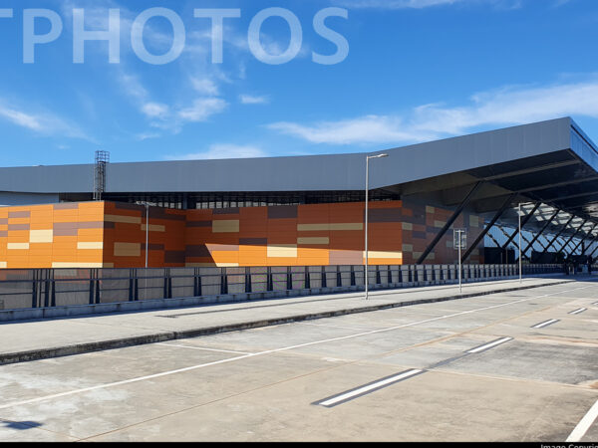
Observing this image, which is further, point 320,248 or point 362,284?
point 320,248

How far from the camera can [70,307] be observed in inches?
714

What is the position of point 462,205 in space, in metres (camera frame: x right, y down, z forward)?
(16.84, -1.89, 58.92)

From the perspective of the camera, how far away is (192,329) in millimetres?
14731

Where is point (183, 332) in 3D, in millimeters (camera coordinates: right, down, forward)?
(-2919, 2741, 14257)

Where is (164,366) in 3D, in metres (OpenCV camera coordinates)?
(-2.45, 2.61, 10.26)

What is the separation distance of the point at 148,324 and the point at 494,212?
7012cm

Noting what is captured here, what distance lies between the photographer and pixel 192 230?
66.3 meters

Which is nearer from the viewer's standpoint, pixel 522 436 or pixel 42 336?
pixel 522 436

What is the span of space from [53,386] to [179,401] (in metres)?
2.27

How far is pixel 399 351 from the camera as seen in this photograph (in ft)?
40.1

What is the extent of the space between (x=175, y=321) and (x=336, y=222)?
42.3m

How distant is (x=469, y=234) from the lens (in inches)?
2872

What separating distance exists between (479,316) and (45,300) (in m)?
15.0

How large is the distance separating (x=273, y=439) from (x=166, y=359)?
561 cm

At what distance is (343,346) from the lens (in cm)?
1297

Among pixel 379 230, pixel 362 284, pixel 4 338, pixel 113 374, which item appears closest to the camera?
pixel 113 374

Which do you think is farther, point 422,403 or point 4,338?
point 4,338

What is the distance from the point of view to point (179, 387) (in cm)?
846

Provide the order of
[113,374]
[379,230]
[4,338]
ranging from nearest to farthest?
[113,374] < [4,338] < [379,230]

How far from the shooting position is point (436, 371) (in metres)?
9.97

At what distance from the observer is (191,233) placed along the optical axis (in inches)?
2614

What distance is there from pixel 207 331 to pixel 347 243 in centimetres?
4315
